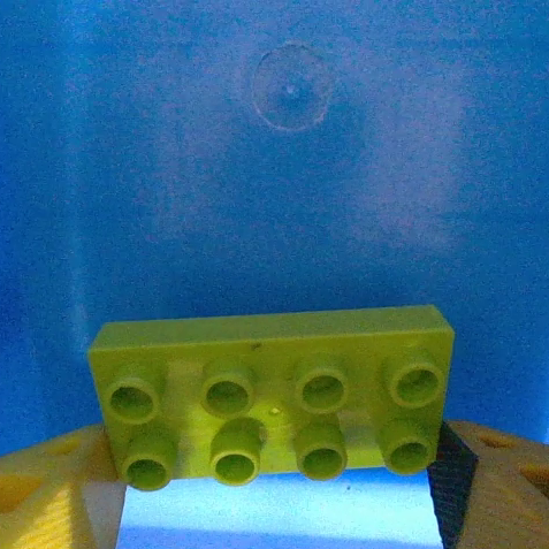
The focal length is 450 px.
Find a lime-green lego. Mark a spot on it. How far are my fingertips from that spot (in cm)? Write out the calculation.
Where the fingertips would meet: at (279, 448), depth ≈ 9.3 cm
Lime-green lego: at (233, 399), depth ≈ 8.2 cm
Forward = object depth − fingertip depth = 8.2 − 9.3 = -1.1 cm
Right of the fingertips ≈ -0.9 cm
Down from the fingertips ≈ -1.3 cm
Straight-line distance = √(forward² + right² + down²) = √((-1.1)² + (-0.9)² + (-1.3)²) = 1.9 cm
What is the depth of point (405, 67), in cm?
8.6
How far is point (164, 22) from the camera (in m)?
0.086
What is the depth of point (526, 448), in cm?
7.6
